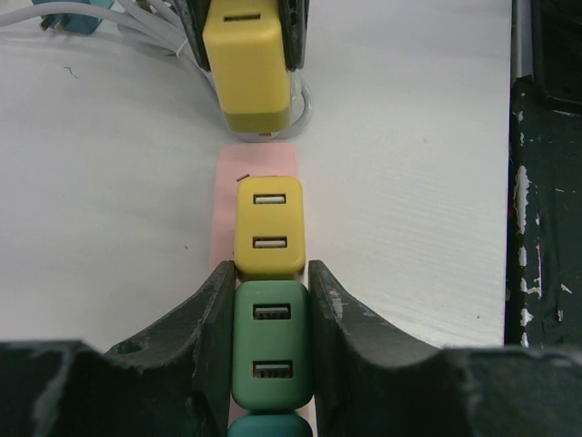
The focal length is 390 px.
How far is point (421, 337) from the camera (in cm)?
19.6
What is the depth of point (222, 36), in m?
0.123
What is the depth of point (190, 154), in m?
0.251
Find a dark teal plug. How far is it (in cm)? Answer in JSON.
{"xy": [73, 23], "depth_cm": 29.9}
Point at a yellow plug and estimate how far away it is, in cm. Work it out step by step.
Position in the image: (242, 31)
Edge pixels: (211, 71), (284, 59)
Apparent size = √((284 − 211)² + (71 − 59)²) = 74 px
Real size ≈ 2.5 cm
Distance from the camera = focal length × real size / apparent size = 390 × 2.5 / 74 = 13.2 cm
